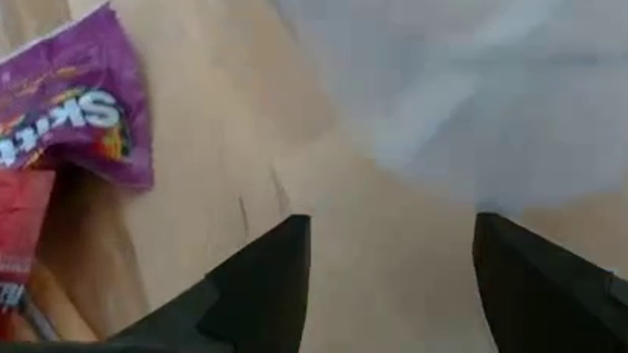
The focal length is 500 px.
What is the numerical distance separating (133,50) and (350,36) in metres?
0.072

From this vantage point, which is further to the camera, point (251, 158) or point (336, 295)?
point (251, 158)

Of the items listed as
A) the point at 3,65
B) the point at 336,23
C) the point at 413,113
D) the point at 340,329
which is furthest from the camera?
the point at 3,65

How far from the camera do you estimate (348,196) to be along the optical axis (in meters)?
0.130

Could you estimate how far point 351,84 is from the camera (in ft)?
0.480

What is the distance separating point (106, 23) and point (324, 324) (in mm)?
127

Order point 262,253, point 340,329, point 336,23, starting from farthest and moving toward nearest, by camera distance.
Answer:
point 336,23
point 340,329
point 262,253

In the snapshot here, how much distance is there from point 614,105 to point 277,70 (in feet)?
0.313

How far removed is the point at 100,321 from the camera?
0.134 m

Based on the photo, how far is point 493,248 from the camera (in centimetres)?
9.3

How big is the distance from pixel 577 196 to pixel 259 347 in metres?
0.083

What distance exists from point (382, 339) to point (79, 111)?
0.108 meters

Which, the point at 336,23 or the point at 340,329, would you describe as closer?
the point at 340,329

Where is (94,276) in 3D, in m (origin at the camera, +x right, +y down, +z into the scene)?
(-0.059, 0.027, 0.142)

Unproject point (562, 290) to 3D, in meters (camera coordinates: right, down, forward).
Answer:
(0.035, 0.016, 0.070)

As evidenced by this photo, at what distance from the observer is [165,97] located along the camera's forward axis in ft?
0.543

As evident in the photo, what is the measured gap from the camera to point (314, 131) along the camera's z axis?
5.61 inches

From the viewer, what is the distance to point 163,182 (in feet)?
0.491

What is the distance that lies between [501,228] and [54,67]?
151 millimetres

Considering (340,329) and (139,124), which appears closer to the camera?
(340,329)

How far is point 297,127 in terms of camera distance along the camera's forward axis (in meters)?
0.145

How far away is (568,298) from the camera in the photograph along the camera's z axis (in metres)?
0.068

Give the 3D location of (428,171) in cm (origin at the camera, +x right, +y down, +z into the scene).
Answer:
(2.9, -0.1, 12.7)
